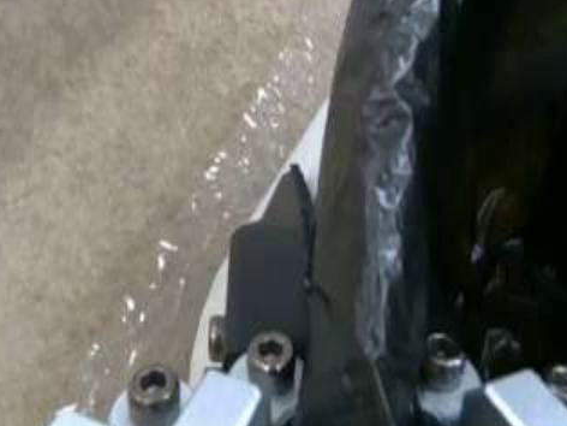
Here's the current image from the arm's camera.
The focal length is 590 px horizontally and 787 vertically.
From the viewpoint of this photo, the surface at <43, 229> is 37cm away.
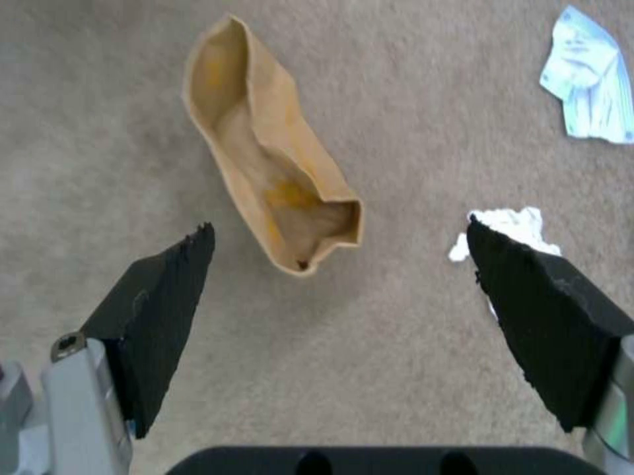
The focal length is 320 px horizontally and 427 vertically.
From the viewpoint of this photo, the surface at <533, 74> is 38cm away.
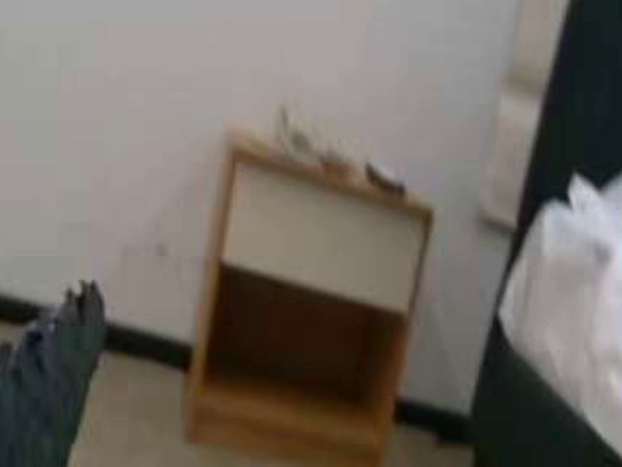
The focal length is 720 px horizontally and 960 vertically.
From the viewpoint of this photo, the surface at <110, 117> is 152cm away.
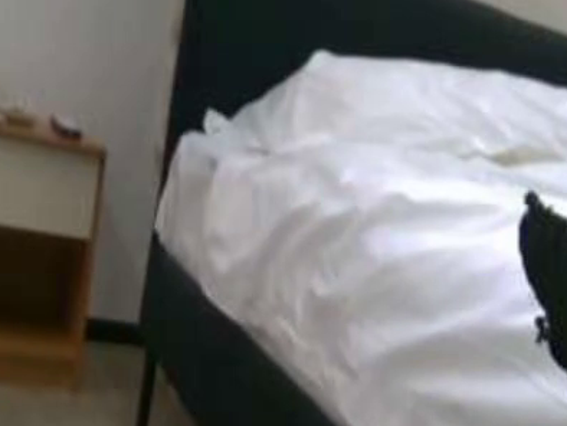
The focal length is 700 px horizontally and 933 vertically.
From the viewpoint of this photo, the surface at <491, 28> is 164cm away.
